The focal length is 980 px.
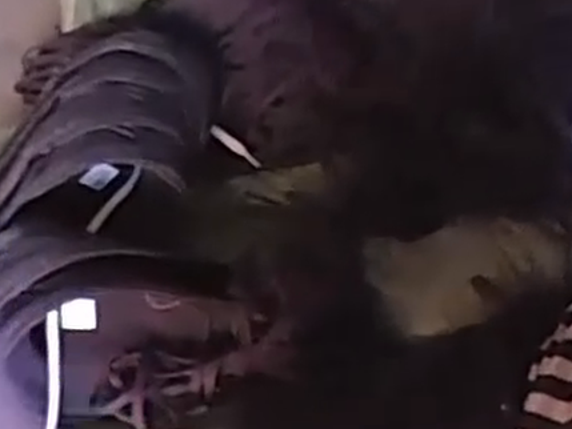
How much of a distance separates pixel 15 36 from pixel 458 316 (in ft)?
2.163

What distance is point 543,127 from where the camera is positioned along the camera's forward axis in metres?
0.858

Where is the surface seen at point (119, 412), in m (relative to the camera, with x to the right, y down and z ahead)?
(-0.140, 0.167, 0.824)

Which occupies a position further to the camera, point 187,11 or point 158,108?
point 187,11

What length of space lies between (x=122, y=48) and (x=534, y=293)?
426 mm

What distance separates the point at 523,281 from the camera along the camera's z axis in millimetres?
793

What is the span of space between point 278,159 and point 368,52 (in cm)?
13.5

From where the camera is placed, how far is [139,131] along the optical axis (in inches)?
33.04

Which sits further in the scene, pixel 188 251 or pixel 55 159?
pixel 188 251

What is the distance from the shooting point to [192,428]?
2.704 feet

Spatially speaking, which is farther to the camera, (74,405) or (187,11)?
(187,11)

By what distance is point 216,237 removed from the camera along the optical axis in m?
0.949

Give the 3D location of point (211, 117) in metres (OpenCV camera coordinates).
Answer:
(-0.071, -0.091, 0.927)

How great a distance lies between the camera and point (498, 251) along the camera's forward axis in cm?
80.2

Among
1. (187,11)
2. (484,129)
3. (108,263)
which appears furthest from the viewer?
(187,11)

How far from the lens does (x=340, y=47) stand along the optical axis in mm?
942

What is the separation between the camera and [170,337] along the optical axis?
0.864m

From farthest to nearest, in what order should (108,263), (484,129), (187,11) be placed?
(187,11) > (484,129) > (108,263)

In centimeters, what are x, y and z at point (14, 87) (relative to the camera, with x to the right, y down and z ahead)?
(-29.6, -13.8, 106.5)

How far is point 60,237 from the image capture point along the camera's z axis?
2.616ft

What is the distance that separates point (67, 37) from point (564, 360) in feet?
2.484

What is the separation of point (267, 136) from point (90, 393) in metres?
0.299

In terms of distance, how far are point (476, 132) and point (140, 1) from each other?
1.253 ft
